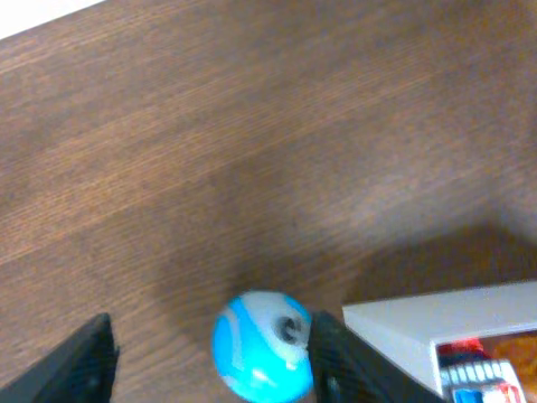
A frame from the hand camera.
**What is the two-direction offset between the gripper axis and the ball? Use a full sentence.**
Aligning the claw with the ball in the gripper's frame takes 21 mm right and 50 mm down.

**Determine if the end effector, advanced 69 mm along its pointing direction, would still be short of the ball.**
No.

